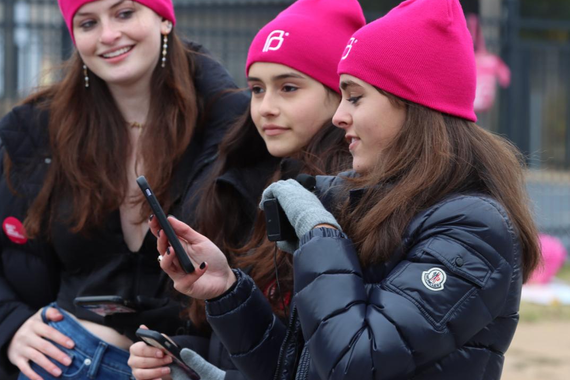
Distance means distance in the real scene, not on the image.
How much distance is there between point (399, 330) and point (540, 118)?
2563 centimetres

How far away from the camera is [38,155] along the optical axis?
17.9ft

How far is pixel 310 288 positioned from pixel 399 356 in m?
0.27

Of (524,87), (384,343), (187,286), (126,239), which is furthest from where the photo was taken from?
(524,87)

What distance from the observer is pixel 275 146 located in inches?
193

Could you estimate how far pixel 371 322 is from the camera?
3.69 m

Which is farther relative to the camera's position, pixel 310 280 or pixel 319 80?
pixel 319 80

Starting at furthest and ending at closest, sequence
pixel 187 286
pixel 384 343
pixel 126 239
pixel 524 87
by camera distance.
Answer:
pixel 524 87 → pixel 126 239 → pixel 187 286 → pixel 384 343

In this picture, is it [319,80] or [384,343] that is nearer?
[384,343]

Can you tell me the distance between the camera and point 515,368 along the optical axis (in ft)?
43.5

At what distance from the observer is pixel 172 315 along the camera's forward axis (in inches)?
201

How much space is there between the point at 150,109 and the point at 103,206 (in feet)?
1.48

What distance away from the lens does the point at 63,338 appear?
5188 millimetres

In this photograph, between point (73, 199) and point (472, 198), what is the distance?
5.53 ft

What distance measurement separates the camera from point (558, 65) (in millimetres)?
25044

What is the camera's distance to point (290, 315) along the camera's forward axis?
4.32 meters

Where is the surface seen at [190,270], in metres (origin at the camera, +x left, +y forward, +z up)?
(0.20, 4.19, -0.17)

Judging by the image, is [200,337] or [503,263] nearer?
[503,263]

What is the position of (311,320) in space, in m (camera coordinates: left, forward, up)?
(-0.05, 3.78, -0.26)

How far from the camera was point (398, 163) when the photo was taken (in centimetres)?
405

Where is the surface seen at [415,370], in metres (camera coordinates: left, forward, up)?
(-0.25, 3.73, -0.35)

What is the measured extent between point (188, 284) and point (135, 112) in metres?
1.47

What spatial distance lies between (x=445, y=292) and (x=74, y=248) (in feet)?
5.90
